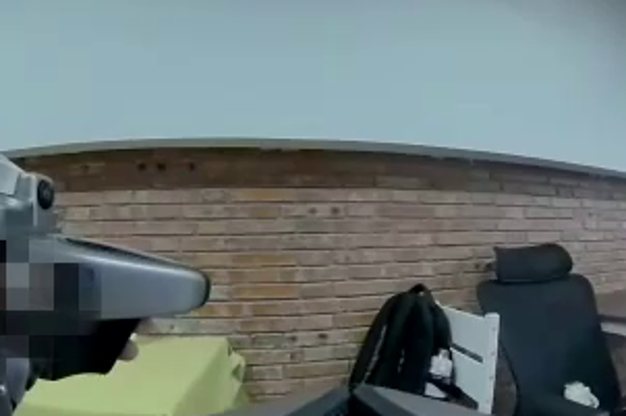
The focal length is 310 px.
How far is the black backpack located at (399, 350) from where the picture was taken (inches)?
37.2 inches
